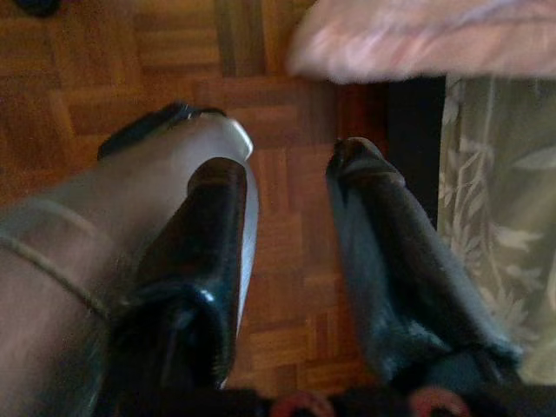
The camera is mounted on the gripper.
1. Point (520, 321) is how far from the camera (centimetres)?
41.2cm.
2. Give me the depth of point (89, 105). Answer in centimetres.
62.4cm.
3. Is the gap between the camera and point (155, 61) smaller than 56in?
Yes.
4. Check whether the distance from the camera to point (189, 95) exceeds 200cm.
No.
